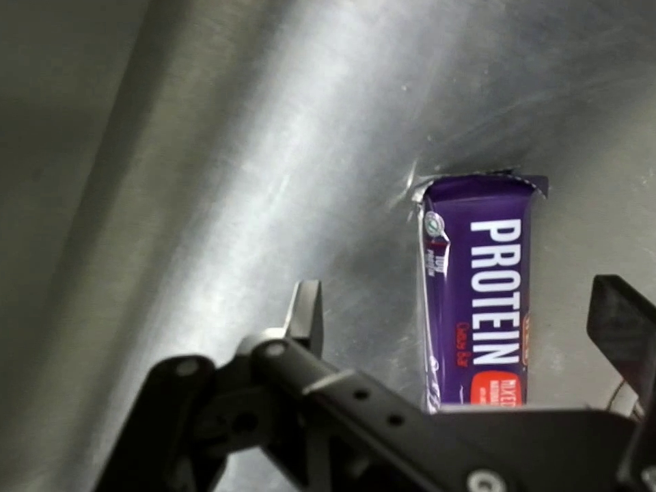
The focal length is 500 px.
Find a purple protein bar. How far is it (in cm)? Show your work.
Location: (477, 203)
Edges: (424, 292), (528, 292)
Span in the image = 528 - 424 = 104 px
Actual span ≈ 3.8 cm
Depth = focal length * actual span / span in the image = 500 * 3.8 / 104 = 18.3 cm
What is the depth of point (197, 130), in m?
0.172
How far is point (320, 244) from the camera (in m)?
0.191
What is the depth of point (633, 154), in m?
0.185
